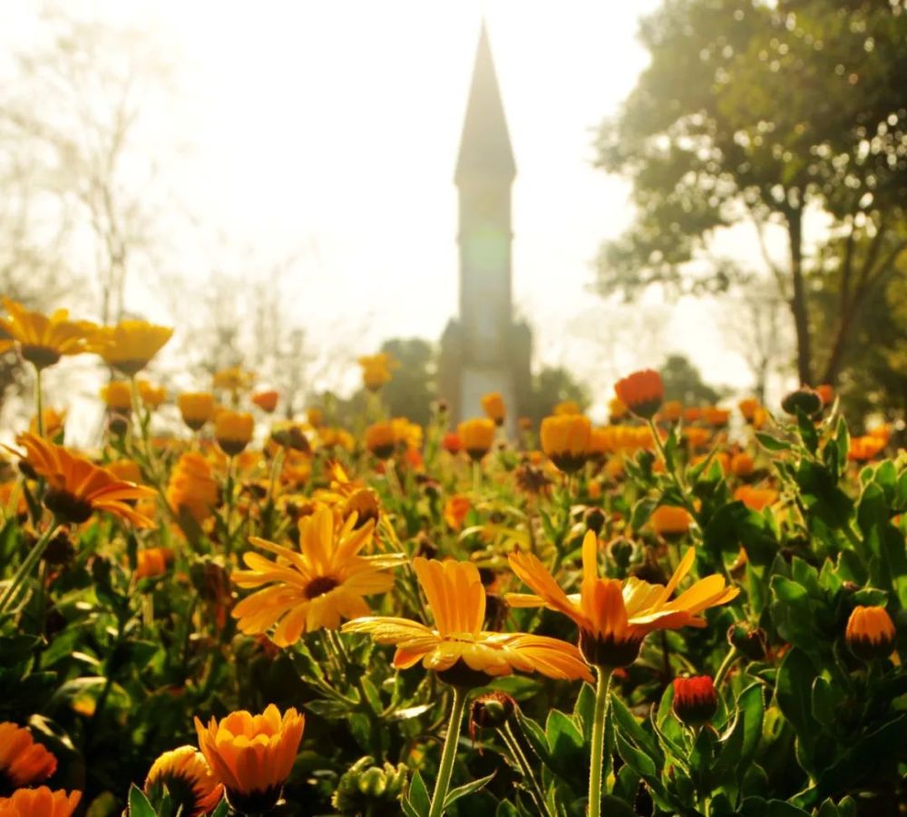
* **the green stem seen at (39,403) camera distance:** 571 millimeters.
